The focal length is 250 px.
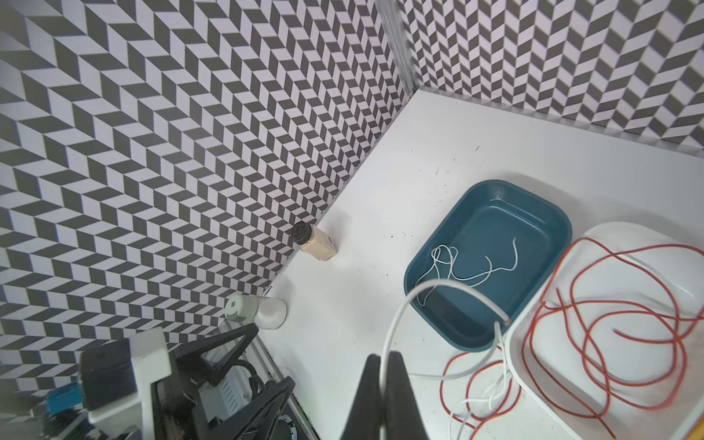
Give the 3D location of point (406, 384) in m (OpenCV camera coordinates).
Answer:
(0.010, 0.043, 0.073)

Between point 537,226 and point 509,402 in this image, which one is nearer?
point 509,402

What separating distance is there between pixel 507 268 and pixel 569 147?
0.248 meters

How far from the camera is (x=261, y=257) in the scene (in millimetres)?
606

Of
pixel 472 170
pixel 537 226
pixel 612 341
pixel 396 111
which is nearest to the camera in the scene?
pixel 612 341

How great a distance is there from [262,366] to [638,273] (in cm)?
67.4

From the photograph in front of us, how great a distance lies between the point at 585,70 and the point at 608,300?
34.5 cm

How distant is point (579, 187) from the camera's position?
428 mm

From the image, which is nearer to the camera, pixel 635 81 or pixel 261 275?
pixel 635 81

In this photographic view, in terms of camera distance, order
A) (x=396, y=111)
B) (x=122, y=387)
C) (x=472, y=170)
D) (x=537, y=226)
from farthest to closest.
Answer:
(x=396, y=111), (x=472, y=170), (x=537, y=226), (x=122, y=387)

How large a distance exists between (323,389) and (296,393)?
0.062 metres

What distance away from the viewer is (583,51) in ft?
1.274

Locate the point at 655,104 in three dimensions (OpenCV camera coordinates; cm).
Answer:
(43.4, -18.0, 37.9)

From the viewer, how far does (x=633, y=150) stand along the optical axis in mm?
414

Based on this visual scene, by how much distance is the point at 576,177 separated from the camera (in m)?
0.435

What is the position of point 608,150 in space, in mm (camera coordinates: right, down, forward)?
(410, -128, 430)

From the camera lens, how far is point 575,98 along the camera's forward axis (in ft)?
1.465

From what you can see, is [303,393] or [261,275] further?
[261,275]

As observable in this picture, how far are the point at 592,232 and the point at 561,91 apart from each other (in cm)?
27.1

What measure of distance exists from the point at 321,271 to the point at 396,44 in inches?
22.00

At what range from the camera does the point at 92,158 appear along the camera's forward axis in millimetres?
352

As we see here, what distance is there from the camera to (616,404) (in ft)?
0.983

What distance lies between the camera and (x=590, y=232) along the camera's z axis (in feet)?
1.120
